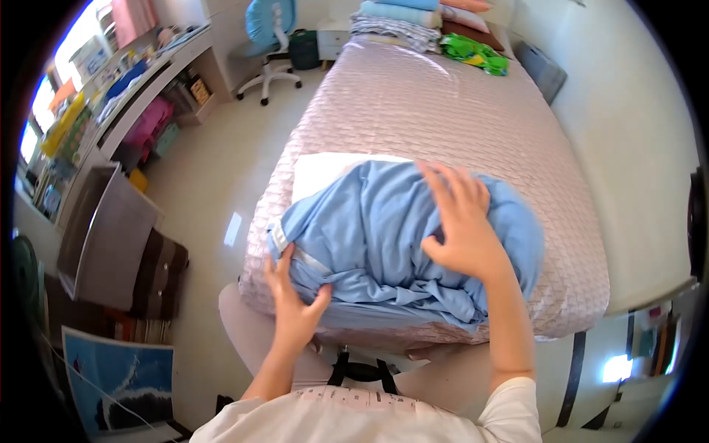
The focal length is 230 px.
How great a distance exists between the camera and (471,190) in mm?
286

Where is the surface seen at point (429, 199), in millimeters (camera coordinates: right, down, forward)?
(93, -34, 296)

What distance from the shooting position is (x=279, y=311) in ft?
1.015

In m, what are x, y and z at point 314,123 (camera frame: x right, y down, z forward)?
(-0.132, -0.290, 0.602)

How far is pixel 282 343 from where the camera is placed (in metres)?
0.289

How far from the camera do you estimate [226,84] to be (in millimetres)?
1271

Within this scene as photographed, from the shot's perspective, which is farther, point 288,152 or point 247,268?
point 288,152

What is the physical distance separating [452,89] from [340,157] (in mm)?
578

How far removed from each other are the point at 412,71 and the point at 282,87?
1.131m

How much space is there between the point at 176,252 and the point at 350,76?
1036 mm

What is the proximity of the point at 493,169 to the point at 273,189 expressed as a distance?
59.6 cm

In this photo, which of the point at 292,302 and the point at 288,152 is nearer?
the point at 292,302

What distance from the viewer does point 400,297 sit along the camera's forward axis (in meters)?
0.315

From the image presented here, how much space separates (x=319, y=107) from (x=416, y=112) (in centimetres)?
30.5

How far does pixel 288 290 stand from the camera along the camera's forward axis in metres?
0.305

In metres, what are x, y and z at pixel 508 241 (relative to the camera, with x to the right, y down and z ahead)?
(0.214, 0.026, 0.280)

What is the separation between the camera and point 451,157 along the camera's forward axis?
0.573m

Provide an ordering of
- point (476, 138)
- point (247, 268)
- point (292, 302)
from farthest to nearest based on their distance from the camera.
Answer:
1. point (476, 138)
2. point (247, 268)
3. point (292, 302)

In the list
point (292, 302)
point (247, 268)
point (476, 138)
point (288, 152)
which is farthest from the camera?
point (476, 138)

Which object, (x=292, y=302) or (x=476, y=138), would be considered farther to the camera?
(x=476, y=138)

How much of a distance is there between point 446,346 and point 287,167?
0.676 metres

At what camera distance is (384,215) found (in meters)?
0.301

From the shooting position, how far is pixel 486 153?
1.941 ft
